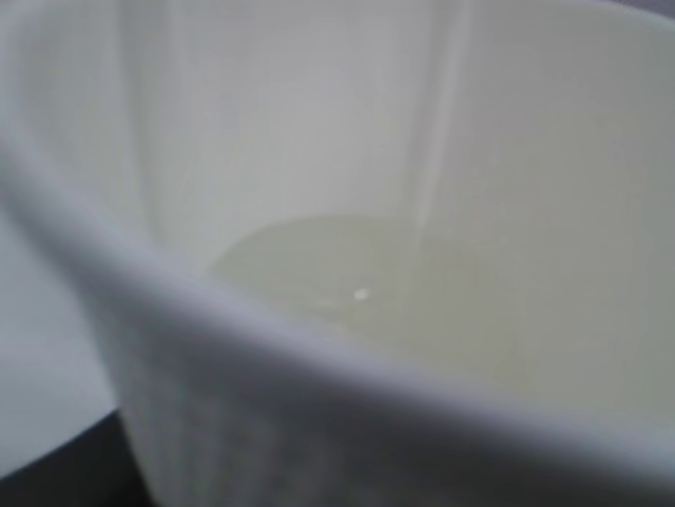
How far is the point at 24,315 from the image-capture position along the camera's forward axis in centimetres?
25.0

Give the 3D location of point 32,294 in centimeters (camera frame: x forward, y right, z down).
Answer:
(26.2, -15.3, 2.9)

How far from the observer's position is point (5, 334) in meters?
0.239

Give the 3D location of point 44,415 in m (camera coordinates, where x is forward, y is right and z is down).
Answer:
(0.212, -0.118, 0.072)

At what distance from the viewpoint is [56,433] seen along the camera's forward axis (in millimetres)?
207

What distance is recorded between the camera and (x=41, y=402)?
0.707 feet

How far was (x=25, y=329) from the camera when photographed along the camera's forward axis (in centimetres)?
24.4

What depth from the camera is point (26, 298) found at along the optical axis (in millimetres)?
259

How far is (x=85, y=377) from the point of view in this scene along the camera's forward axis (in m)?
0.228

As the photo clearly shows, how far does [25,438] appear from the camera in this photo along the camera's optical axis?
203 mm

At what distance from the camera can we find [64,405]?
216 mm

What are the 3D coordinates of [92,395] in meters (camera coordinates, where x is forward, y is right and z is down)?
(0.222, -0.104, 0.067)
